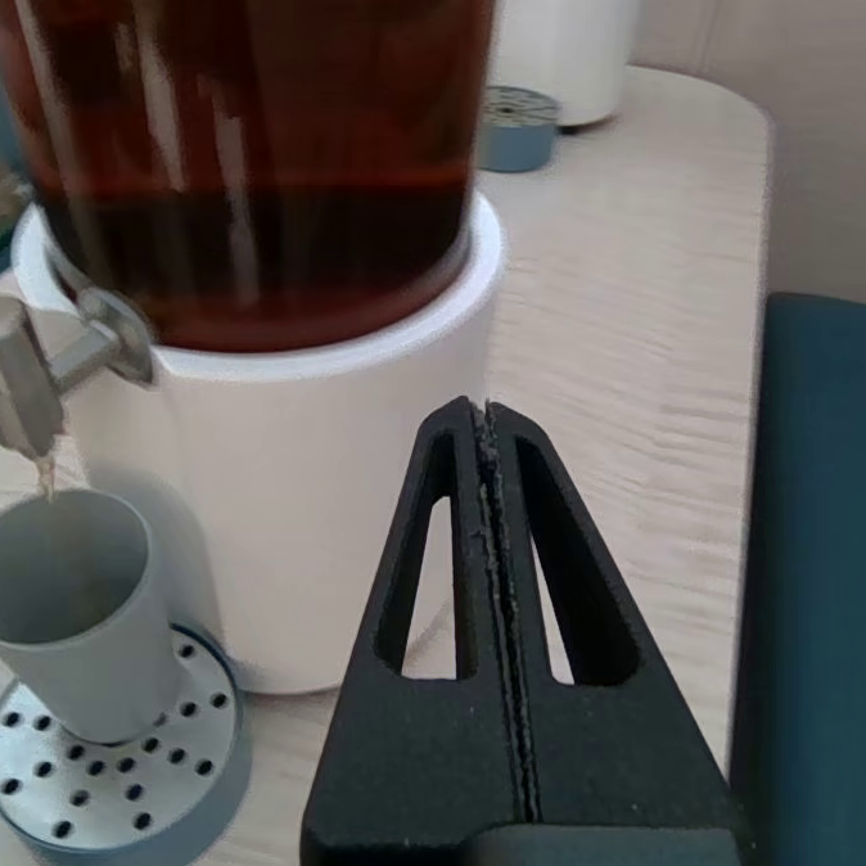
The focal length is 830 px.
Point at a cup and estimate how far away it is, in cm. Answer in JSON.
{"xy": [58, 582], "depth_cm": 37.5}
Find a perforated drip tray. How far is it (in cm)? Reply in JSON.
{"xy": [121, 811], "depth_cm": 37.1}
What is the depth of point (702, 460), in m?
0.605
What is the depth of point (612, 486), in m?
0.584
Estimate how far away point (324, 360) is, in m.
0.302
